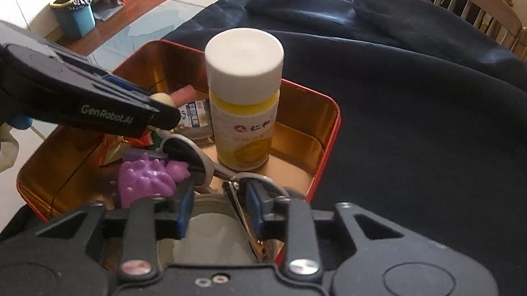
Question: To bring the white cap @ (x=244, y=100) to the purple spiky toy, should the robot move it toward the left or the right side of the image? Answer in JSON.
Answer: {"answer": "left"}

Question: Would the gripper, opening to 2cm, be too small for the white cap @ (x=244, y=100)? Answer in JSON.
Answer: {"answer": true}

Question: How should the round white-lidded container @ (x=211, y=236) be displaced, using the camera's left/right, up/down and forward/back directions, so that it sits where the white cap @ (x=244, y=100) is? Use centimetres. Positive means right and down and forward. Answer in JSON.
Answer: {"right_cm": 2.0, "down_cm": -8.6, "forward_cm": -0.5}

